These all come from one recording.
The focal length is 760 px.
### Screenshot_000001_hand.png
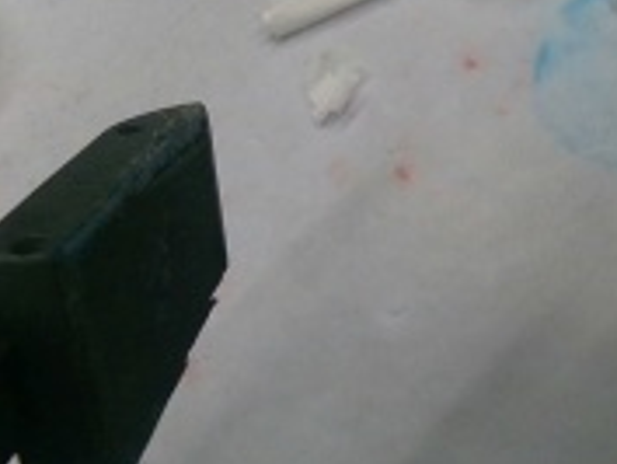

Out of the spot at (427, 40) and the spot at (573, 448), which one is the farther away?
spot at (427, 40)
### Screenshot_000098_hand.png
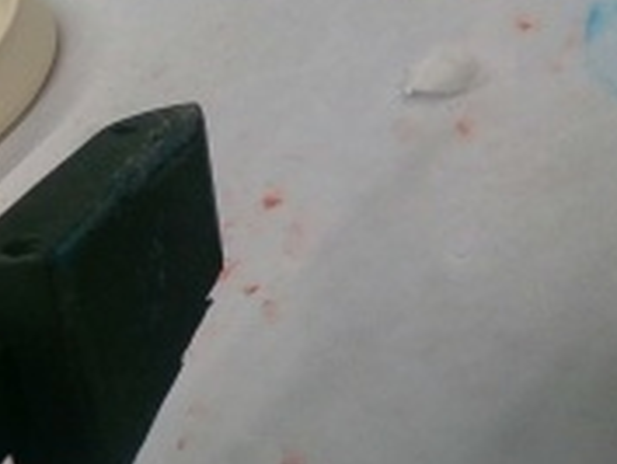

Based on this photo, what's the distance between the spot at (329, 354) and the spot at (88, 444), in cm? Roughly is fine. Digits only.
7
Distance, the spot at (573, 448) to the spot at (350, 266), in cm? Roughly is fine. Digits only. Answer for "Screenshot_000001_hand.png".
5
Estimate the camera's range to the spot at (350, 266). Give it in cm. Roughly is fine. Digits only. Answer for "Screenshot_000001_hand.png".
15
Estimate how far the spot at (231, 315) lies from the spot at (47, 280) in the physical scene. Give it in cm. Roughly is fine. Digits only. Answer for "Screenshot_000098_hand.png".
9
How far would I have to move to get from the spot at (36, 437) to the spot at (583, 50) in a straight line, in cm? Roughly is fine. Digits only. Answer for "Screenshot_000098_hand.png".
13
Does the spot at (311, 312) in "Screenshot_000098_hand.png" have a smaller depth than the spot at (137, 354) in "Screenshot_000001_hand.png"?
no
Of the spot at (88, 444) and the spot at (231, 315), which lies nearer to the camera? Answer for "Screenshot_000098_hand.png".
spot at (88, 444)
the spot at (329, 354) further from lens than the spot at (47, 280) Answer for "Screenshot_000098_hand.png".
yes
